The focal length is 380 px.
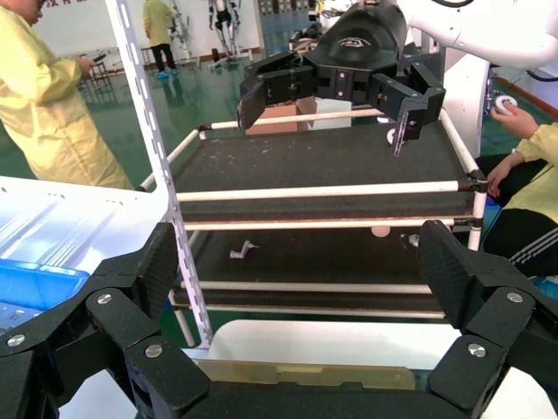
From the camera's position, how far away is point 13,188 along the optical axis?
759 millimetres

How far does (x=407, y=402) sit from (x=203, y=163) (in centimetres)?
155.0

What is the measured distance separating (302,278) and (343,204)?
46.3 cm

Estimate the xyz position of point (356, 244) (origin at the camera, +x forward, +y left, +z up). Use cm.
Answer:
(171.8, -34.8, -16.0)

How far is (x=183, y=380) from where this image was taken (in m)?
0.078

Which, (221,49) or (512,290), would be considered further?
(221,49)

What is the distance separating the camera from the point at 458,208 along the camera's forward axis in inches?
45.33

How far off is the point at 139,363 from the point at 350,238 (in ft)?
5.617

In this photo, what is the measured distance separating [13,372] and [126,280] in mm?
39

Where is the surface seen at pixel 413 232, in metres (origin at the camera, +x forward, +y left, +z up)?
(1.775, -0.629, -0.108)

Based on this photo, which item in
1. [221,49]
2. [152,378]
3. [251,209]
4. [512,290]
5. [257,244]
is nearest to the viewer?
[152,378]

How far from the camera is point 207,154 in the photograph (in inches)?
65.53

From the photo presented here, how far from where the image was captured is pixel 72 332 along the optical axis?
0.102m

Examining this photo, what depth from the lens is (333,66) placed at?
0.318 metres

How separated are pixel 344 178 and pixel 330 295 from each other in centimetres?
48.3

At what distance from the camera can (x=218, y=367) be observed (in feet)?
2.195

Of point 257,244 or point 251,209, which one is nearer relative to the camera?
point 251,209

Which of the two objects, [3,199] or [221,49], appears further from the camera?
[221,49]

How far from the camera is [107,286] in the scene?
11.3cm

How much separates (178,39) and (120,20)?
19.669 ft

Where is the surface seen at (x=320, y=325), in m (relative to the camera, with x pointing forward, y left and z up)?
(0.793, -0.087, -0.242)

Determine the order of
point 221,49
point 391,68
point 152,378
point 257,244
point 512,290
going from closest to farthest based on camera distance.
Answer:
point 152,378 → point 512,290 → point 391,68 → point 257,244 → point 221,49

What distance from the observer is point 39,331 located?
95mm
